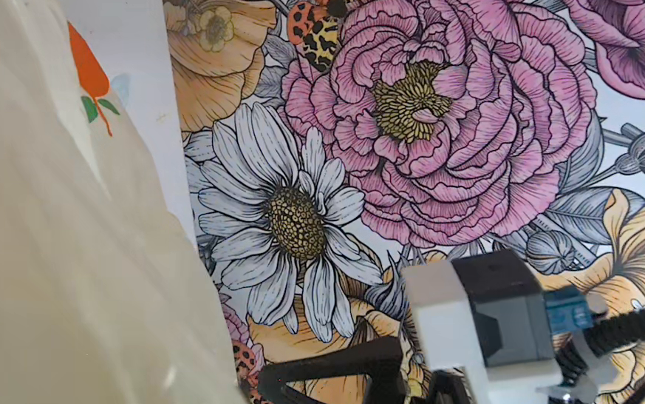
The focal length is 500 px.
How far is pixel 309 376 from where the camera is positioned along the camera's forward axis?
0.937ft

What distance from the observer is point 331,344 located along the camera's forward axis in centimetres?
78.5

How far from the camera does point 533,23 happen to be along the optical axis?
61.5 centimetres

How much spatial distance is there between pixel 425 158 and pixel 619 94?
0.698ft

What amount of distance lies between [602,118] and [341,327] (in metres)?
0.41

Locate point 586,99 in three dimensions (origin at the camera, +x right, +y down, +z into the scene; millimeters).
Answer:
(289, -113, 627)

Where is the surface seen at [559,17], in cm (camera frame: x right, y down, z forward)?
(26.0, -19.9, 60.8)

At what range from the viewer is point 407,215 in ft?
2.32

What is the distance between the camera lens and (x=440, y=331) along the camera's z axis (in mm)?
202

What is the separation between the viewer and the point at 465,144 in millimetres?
668

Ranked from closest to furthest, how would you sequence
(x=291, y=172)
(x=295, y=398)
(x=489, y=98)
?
(x=295, y=398)
(x=489, y=98)
(x=291, y=172)

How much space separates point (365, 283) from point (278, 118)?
0.25 meters

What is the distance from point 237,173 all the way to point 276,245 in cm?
11.6

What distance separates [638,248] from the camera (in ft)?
2.17

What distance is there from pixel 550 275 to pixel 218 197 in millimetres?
446

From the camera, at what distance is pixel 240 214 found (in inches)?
30.03

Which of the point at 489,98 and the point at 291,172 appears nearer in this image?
the point at 489,98

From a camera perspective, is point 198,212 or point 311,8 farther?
point 198,212

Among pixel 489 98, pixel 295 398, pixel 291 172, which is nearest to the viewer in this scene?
pixel 295 398

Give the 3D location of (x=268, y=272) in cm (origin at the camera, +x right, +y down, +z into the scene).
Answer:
(-9.0, 9.8, 77.8)

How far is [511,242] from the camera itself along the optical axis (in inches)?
27.10

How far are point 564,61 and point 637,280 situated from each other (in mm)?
250
